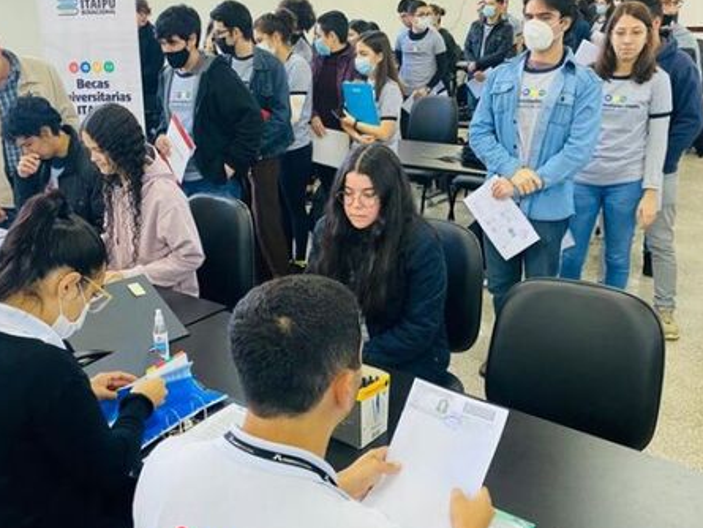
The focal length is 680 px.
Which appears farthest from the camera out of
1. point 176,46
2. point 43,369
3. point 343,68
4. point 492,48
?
point 492,48

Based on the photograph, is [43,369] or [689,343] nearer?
[43,369]

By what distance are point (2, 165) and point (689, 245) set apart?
4.18 m

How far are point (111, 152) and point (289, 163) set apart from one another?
1688 millimetres

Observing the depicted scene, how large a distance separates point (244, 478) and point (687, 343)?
308 cm

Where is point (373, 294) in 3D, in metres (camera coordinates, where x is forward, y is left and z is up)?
(1.90, -0.06, -0.09)

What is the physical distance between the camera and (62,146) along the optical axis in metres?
2.50

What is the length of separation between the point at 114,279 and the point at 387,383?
3.71ft

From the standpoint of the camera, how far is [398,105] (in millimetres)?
3907

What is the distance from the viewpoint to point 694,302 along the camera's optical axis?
3790 mm

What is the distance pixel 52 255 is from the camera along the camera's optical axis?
123 centimetres

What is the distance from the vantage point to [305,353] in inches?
35.1

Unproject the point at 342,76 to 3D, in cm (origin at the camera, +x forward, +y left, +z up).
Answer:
(410, 6, 112)

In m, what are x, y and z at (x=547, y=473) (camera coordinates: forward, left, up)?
(1.28, -0.36, -0.39)

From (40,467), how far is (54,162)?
1.69 m

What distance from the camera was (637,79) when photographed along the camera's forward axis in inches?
109

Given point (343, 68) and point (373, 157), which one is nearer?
point (373, 157)

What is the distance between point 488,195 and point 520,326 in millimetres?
949

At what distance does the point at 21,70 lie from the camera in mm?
3133

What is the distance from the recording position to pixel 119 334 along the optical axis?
1.84 m

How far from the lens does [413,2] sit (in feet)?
20.8

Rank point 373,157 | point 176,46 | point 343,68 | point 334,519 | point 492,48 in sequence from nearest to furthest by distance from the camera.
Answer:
point 334,519 → point 373,157 → point 176,46 → point 343,68 → point 492,48
